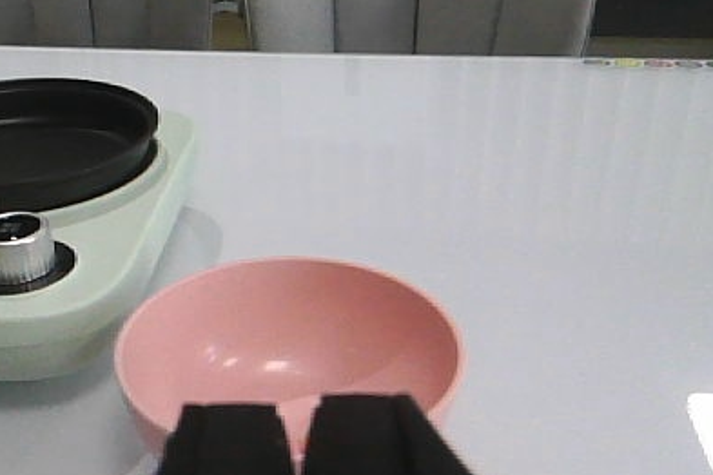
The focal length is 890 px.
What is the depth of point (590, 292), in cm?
48.1
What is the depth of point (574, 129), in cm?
69.6
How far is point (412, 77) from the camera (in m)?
0.823
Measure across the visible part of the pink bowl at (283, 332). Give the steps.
Actual span ≈ 13.0 cm
Edge pixels: (115, 358), (463, 358)
Apparent span = 463 − 115 = 348 px
